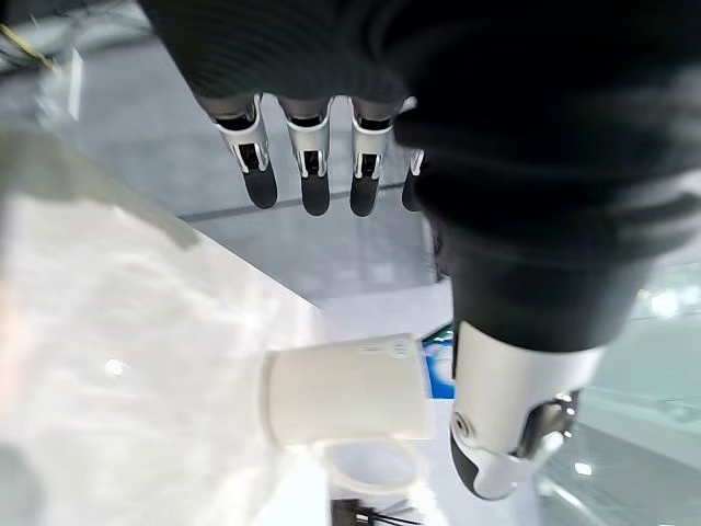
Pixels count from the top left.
| pixel column 548, row 243 depth (from camera) | 2.4 inches. |
| est. distance pixel column 376, row 402 to pixel column 553, row 329 | 7.7 inches. |
| distance pixel column 85, row 191 to pixel column 171, row 248 | 1.7 inches. |
| camera proximity pixel column 317, row 416 vs pixel column 85, row 191 | Pixel column 85, row 191. |
